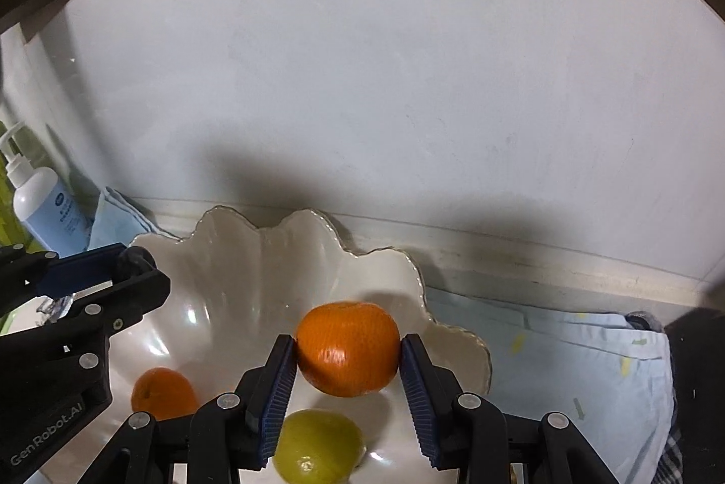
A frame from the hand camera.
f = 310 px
The cloth at (594,369) stays put while the large orange mandarin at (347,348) is moved to it. Is that move closer to the camera or farther from the camera?
Answer: farther
Which direction, right or left, gets the cloth at (594,369) over to the large orange mandarin?
Answer: left
Is the 2.5 centimetres finger gap wide enough to fit the large orange mandarin? Yes or no?
Answer: no
